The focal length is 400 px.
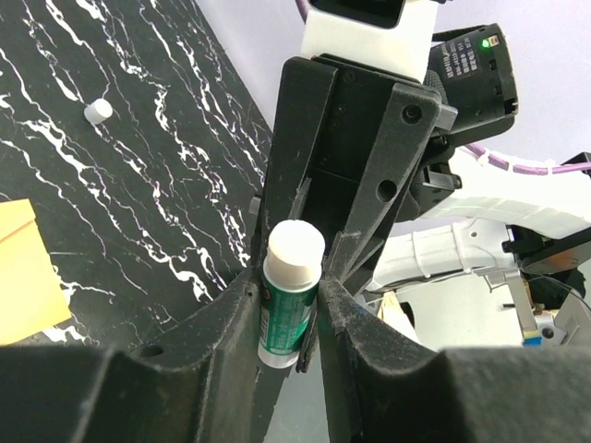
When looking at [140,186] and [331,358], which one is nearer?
[331,358]

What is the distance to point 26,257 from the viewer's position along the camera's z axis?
329 mm

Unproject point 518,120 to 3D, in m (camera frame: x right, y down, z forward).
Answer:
(0.375, -0.170, 0.669)

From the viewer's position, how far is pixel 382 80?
0.17 m

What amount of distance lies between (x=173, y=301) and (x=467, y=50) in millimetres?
378

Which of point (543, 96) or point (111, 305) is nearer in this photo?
point (111, 305)

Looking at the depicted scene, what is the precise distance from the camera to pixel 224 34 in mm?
703

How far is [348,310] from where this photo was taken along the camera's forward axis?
0.10 meters

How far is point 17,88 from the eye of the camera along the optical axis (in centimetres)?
36.4

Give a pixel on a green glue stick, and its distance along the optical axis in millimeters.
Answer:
[288,300], 130 millimeters

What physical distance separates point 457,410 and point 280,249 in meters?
0.09

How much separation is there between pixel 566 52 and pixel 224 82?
52.9 centimetres

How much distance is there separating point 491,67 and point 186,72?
1.549ft

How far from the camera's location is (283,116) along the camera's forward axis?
17.2 centimetres

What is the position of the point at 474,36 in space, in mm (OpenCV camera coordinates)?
(103, -106, 229)

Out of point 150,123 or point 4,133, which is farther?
point 150,123

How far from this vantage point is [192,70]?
60.2 centimetres

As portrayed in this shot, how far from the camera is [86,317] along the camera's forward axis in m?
0.36
